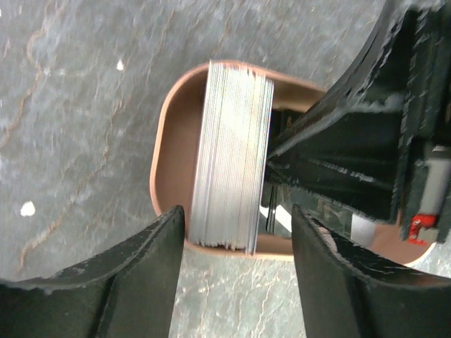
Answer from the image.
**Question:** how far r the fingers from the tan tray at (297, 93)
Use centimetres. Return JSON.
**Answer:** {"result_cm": 8.4}

